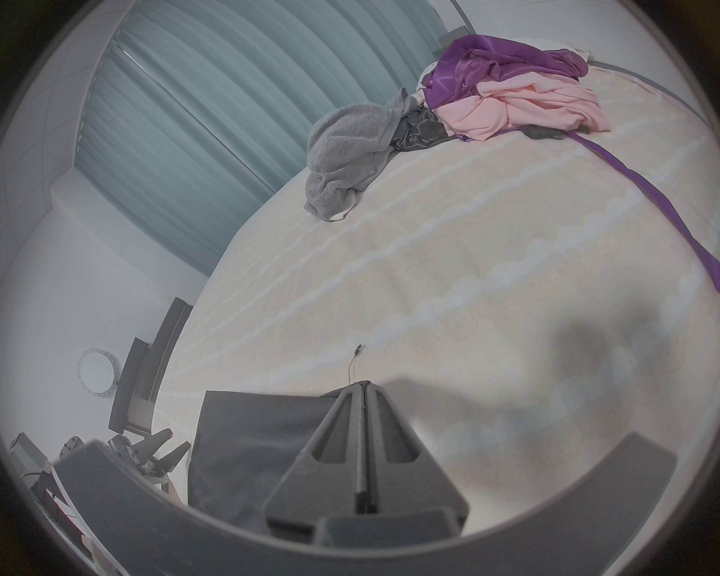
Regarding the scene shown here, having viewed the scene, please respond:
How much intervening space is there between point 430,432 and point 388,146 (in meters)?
0.383

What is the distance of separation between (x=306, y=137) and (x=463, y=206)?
1445 millimetres

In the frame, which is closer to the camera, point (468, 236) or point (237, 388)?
point (468, 236)

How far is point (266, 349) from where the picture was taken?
21.0cm

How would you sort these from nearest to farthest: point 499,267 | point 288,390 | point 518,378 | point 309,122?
point 518,378, point 499,267, point 288,390, point 309,122

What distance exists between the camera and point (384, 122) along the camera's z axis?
10.54 inches

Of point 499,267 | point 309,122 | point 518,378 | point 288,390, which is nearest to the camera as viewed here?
point 518,378

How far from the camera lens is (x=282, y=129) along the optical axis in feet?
3.443

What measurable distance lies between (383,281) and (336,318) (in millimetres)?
52

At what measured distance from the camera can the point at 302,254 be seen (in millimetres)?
285

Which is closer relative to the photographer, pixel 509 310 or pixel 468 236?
pixel 509 310

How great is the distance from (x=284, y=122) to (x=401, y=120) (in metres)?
1.253

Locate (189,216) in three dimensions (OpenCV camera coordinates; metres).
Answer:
(-1.684, -0.714, 1.463)

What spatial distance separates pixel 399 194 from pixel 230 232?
2.035 meters

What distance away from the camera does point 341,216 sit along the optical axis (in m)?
0.271

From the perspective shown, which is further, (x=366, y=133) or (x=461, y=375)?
(x=366, y=133)

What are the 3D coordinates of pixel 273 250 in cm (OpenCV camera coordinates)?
(-18.5, -8.2, 39.3)

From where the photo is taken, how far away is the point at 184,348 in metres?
0.545

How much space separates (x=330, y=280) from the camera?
20.5 cm

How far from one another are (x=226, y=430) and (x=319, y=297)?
18.6 cm

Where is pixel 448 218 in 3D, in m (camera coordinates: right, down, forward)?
(0.076, -0.060, 0.153)

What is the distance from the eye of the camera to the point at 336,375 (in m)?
0.136

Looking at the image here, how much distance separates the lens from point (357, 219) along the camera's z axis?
9.61 inches
